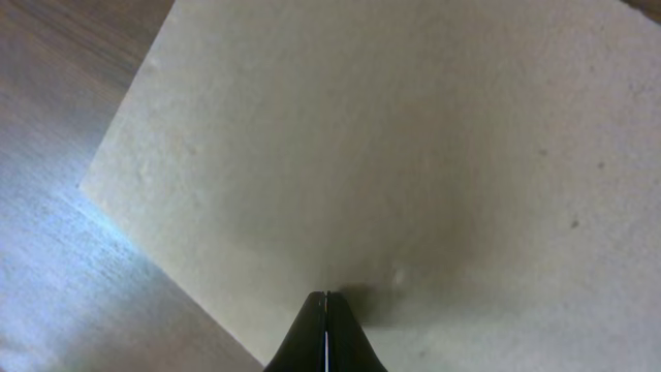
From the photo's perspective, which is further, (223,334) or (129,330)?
(129,330)

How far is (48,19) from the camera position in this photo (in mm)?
245

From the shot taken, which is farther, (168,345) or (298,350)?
(168,345)

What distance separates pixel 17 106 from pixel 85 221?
0.107m

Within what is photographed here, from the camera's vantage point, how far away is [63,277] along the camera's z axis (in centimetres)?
26.3

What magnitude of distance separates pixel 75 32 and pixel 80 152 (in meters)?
0.086

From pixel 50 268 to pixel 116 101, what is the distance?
14.8 cm

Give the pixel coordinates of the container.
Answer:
[414, 155]

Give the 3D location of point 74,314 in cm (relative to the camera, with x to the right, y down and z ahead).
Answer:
(-20.1, 10.3, 26.3)

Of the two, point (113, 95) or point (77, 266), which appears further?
point (77, 266)

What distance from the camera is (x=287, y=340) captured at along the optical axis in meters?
0.066

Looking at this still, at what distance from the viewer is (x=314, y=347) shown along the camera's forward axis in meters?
0.065

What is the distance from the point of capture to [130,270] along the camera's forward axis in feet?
0.806

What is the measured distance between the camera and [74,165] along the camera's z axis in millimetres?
250

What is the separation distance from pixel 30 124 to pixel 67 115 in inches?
1.50

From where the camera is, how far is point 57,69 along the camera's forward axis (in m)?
0.247

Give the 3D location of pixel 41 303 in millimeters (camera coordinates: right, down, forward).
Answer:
(-233, 97, 271)

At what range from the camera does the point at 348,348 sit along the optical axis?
0.204ft
